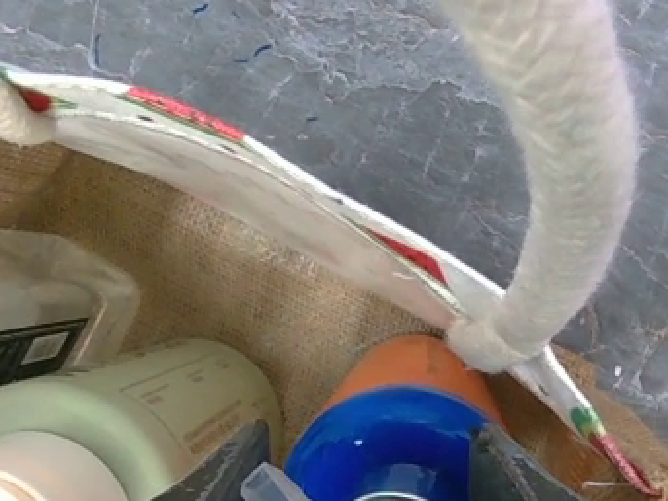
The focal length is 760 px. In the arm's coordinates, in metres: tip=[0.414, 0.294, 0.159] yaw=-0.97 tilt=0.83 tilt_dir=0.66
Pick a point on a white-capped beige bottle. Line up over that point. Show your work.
White-capped beige bottle: pixel (51, 457)
Spot straight below the gripper: (368, 449)
Offset right in the picture ≈ -0.068 m
Offset up in the picture ≈ -0.004 m
Picture right, in the arm's axes = (cos(yaw), sin(yaw)) = (cos(-0.97), sin(-0.97)) = (0.565, -0.825)
Picture up, in the arm's axes = (-sin(yaw), cos(yaw)) = (0.825, 0.565)
Move = offset right · picture right + offset up · picture up = -0.068 · (0.565, -0.825) + (-0.004) · (0.825, 0.565) = (-0.042, 0.054) m
Target = tip + move = (0.414, 0.294) + (-0.042, 0.054) = (0.372, 0.348) m
Distance to move = √((-0.042)² + 0.054²) = 0.068 m
Lined up to begin with (within 0.02 m)? 0.068 ≥ 0.02, so no
